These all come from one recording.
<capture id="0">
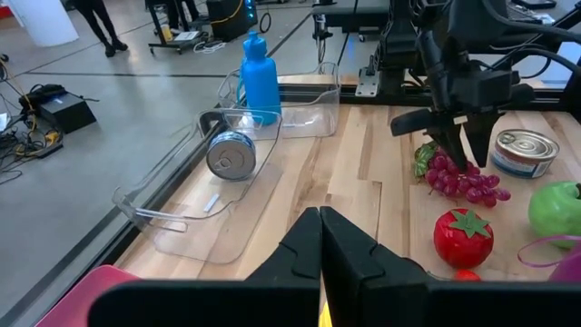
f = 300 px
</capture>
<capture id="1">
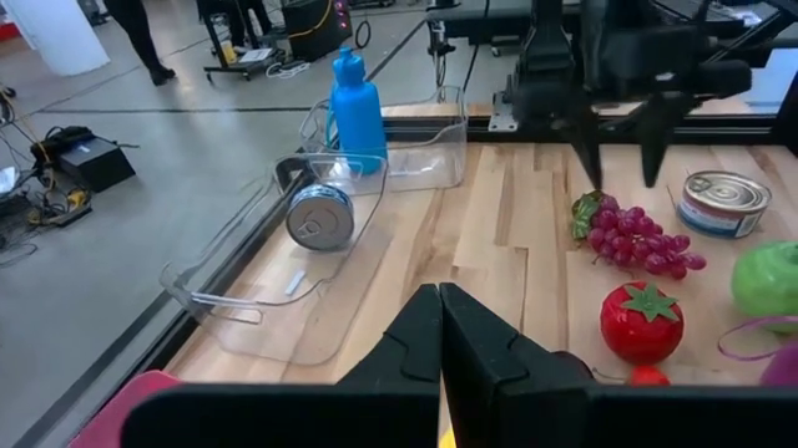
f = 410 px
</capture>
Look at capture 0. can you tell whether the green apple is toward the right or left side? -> Right
